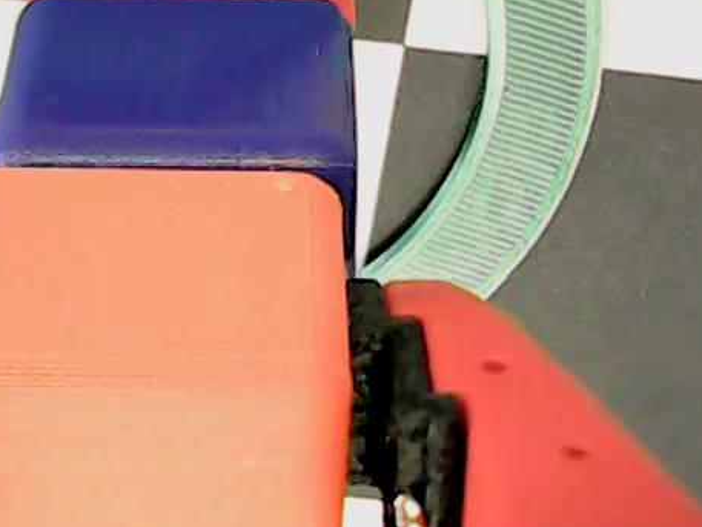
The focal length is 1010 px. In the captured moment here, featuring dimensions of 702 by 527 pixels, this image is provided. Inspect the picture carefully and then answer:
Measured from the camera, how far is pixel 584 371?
0.087 m

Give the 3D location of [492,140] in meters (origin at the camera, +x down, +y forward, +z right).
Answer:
(-0.010, 0.078, 0.011)

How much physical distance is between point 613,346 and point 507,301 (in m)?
0.010

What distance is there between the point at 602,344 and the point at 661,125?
1.9 cm

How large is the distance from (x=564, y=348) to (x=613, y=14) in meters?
0.028

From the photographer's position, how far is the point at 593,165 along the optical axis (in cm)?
8.0

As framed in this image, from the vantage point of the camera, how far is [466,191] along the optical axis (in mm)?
80

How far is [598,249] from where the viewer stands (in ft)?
0.271

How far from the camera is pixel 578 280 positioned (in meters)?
0.084

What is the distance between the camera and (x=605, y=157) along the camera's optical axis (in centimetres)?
8.0

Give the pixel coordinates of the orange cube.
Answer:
[137,423]

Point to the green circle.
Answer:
(513, 132)

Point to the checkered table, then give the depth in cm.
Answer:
[673, 194], 8.1 cm

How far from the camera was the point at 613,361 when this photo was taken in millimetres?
87

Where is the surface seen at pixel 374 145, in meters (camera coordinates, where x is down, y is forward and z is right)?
(-0.009, 0.079, 0.002)

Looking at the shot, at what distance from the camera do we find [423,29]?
0.076 meters
